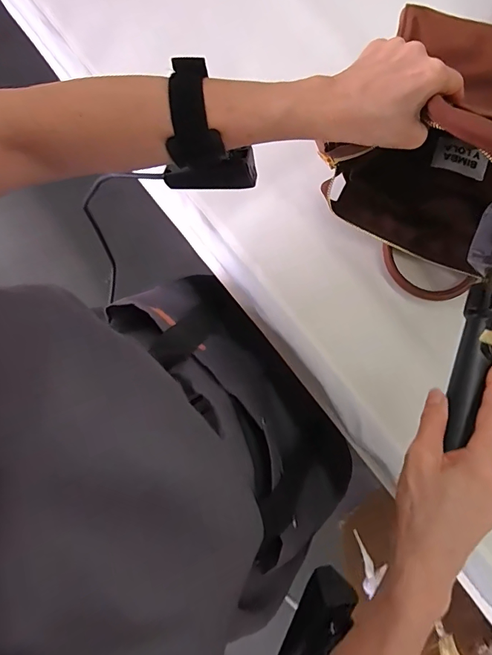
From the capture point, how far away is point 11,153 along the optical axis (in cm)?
26.1

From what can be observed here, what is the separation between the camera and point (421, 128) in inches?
10.57

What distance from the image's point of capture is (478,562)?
1.423 ft

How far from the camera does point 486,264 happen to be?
1.133 ft

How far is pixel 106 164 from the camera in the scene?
0.949 feet

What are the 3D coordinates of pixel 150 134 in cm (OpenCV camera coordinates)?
(-5.8, -13.0, 26.6)

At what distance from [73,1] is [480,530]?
0.800 m

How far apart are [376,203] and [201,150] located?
8.23 inches

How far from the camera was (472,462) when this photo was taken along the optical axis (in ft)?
0.884

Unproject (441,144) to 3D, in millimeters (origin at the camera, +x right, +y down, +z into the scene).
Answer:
(223, -213, 411)

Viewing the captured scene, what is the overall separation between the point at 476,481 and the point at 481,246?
0.206m

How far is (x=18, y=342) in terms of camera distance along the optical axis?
23.4 cm

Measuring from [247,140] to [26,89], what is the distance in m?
0.132

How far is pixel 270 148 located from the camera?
43.7 cm

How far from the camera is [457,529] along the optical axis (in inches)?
10.68

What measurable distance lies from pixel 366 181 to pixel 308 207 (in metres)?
0.073

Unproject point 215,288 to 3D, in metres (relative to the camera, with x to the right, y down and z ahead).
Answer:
(-0.035, -0.081, 0.690)
